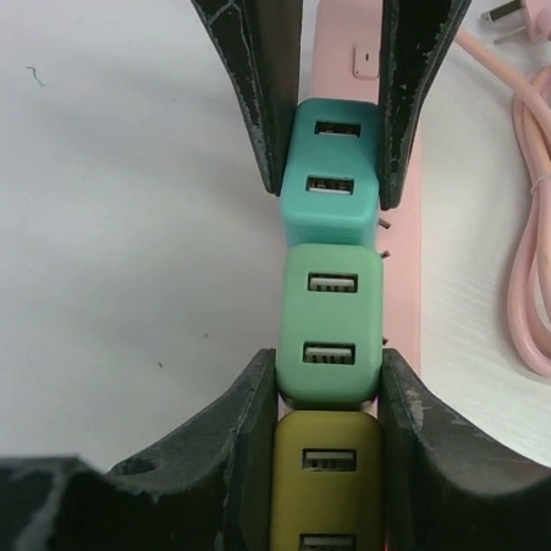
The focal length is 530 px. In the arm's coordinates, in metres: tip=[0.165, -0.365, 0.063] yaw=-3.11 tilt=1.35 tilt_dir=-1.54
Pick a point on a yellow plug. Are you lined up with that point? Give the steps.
Yellow plug: at (328, 473)
Where the gripper would land if lowered straight down: (331, 361)
Error right in the image ≈ -0.001 m
Error up in the image ≈ -0.034 m
Image right, in the arm's axes = (cos(yaw), sin(yaw)) = (cos(-3.11), sin(-3.11)) = (-1.000, -0.032)
Image up, in the arm's axes = (-sin(yaw), cos(yaw)) = (0.032, -1.000)
Move = error right * image right + error up * image up = -0.001 * (-1.000, -0.032) + (-0.034) * (0.032, -1.000) = (0.000, 0.034) m
Goal = tip + move = (0.165, -0.365) + (0.000, 0.034) = (0.165, -0.331) m
Length of the move = sqrt(0.000^2 + 0.034^2) = 0.034 m
Lined up (within 0.02 m)? 0.034 >= 0.02, so no
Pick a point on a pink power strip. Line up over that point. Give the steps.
Pink power strip: at (346, 51)
Where the gripper would land if lowered straight down: (331, 361)
Error right in the image ≈ 0.006 m
Error up in the image ≈ 0.139 m
Image right, in the arm's axes = (cos(yaw), sin(yaw)) = (cos(-3.11), sin(-3.11)) = (-1.000, -0.032)
Image up, in the arm's axes = (-sin(yaw), cos(yaw)) = (0.032, -1.000)
Move = error right * image right + error up * image up = 0.006 * (-1.000, -0.032) + 0.139 * (0.032, -1.000) = (-0.002, -0.139) m
Goal = tip + move = (0.165, -0.365) + (-0.002, -0.139) = (0.163, -0.504) m
Length of the move = sqrt((-0.002)^2 + (-0.139)^2) = 0.139 m
Already lined up (within 0.02 m)? 0.139 >= 0.02, so no
